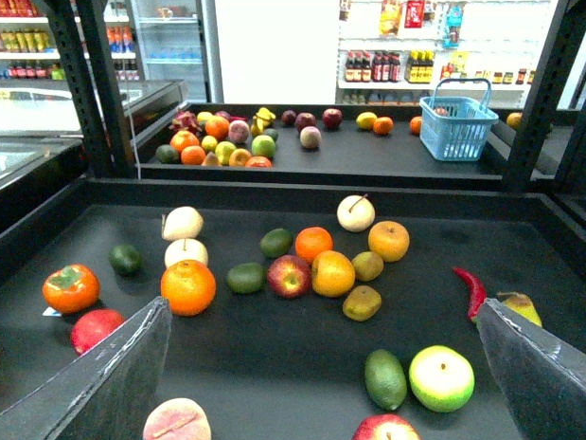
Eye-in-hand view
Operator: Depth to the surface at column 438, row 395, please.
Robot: The camera is 49.6 centimeters from the surface at column 438, row 395.
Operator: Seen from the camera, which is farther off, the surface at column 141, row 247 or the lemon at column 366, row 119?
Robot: The lemon at column 366, row 119 is the more distant one.
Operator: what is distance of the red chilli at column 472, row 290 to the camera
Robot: 73.0 centimeters from the camera.
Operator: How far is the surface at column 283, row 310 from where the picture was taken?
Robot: The camera is 69.5 centimeters from the surface at column 283, row 310.
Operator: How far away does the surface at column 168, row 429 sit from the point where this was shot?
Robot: Estimated at 43.2 centimeters.
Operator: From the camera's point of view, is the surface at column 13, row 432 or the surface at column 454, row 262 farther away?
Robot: The surface at column 454, row 262, I'd say.
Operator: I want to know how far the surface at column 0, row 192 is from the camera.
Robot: Depth: 81.8 centimeters.
